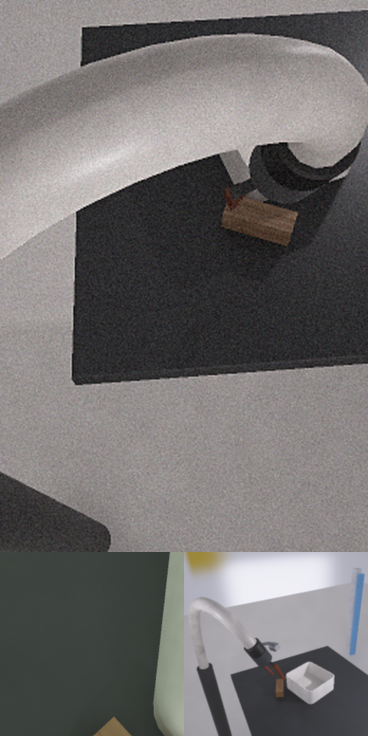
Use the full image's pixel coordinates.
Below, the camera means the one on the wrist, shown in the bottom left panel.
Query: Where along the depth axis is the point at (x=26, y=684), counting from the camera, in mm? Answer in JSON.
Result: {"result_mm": 207}
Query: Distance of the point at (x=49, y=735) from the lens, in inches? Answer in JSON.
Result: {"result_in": 7.9}
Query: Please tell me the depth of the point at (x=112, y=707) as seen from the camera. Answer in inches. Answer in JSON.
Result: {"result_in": 8.1}
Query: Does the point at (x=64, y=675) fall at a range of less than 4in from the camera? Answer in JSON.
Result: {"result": false}
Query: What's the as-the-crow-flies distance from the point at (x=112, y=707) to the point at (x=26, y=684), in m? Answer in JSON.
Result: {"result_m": 0.044}
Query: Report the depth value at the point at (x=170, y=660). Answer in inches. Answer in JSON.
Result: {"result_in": 7.0}
